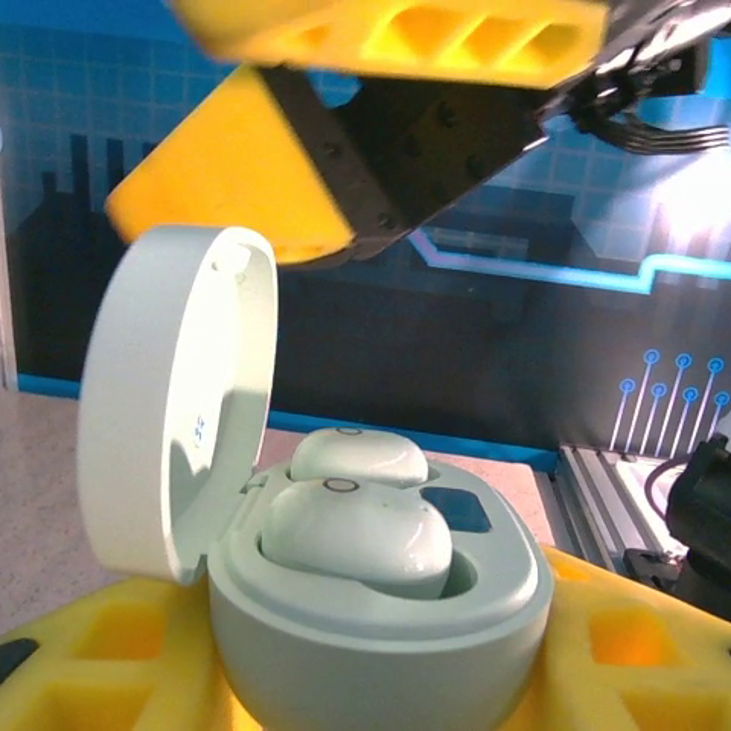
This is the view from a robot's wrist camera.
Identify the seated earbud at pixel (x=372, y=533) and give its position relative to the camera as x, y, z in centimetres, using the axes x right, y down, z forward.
(0.0, 1.7, 6.0)
